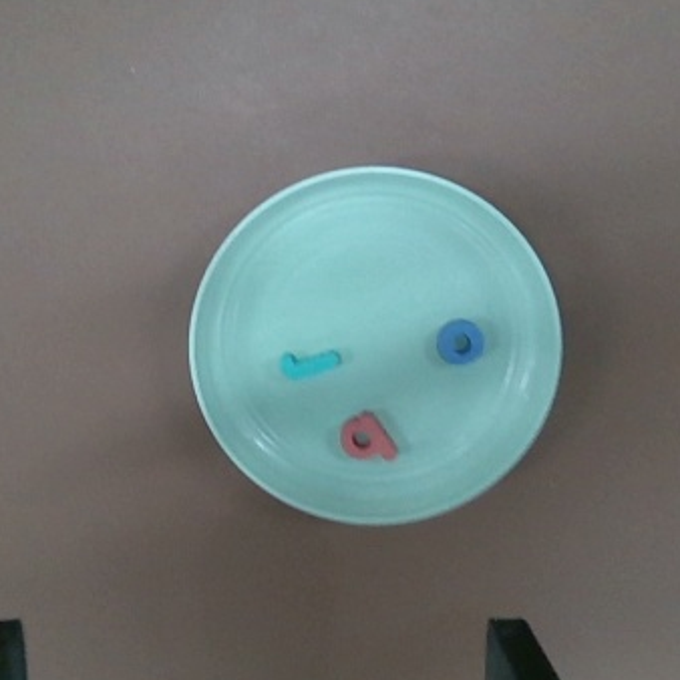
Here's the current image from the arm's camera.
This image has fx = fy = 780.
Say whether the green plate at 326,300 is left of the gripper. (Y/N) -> N
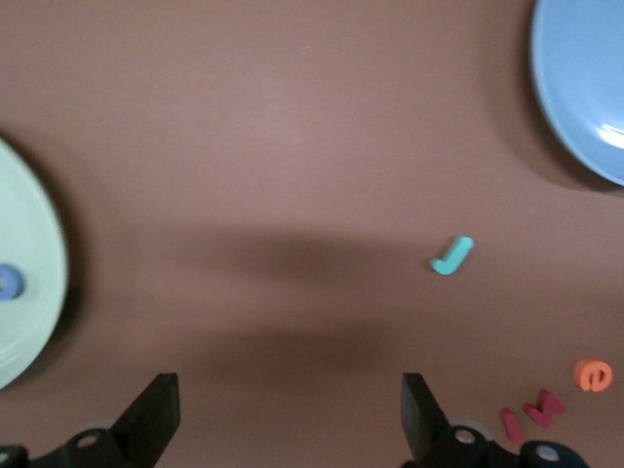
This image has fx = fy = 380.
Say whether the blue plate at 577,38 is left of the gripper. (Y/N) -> N
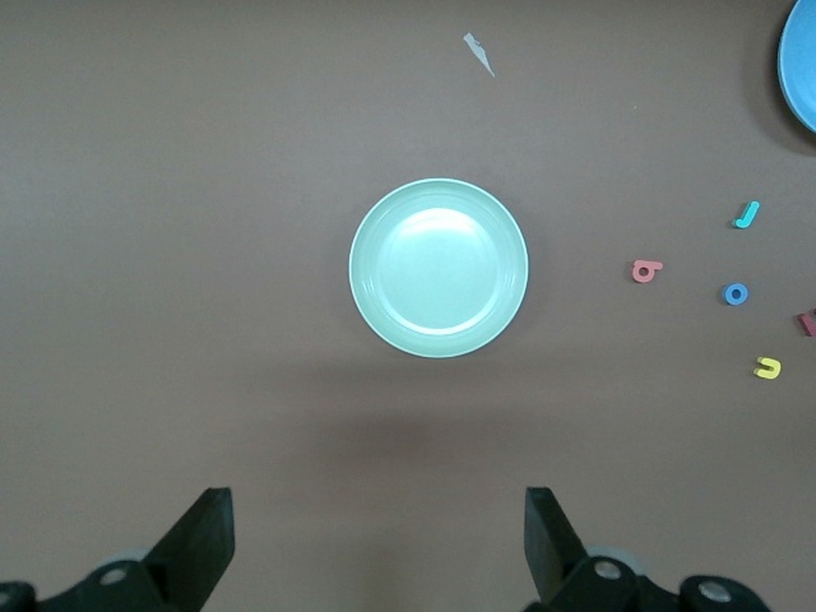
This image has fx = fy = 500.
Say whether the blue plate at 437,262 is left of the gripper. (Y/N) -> N
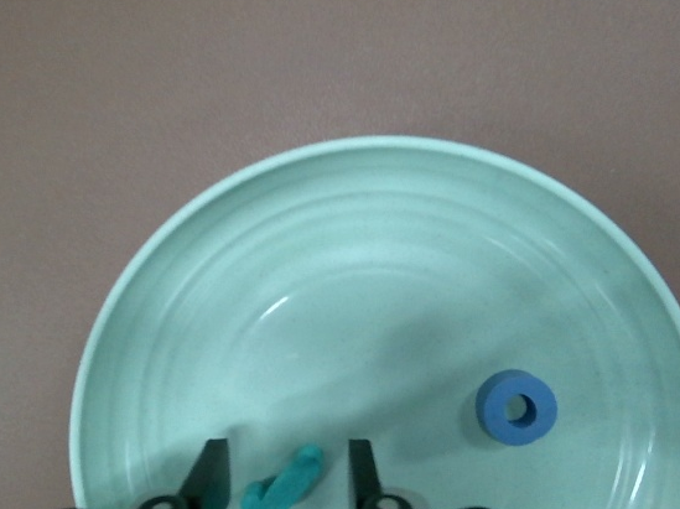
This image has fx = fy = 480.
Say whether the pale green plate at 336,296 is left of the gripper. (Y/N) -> N
